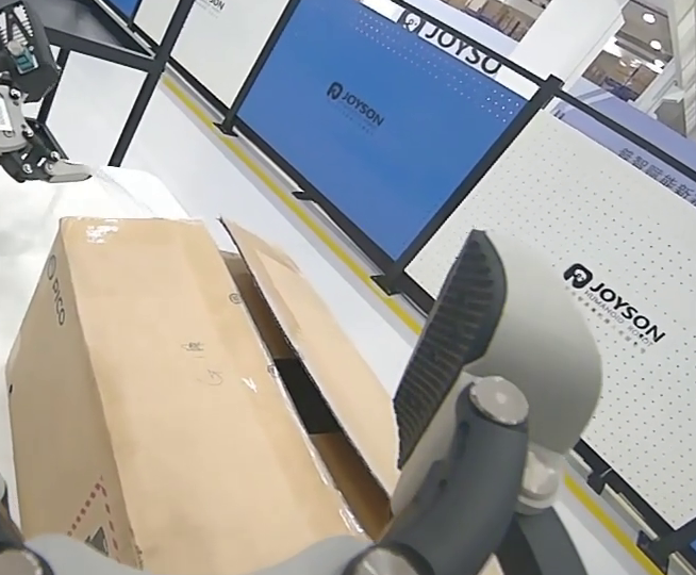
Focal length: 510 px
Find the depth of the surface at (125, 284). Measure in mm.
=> Maybe 328 millimeters.
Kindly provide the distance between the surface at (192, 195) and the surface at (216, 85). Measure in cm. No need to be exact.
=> They're about 139 centimeters apart.
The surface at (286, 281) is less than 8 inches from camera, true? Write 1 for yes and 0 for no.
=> 0
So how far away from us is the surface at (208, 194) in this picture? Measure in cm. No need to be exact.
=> 223 centimeters or so.
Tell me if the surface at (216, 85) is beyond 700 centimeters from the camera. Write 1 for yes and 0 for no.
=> 0
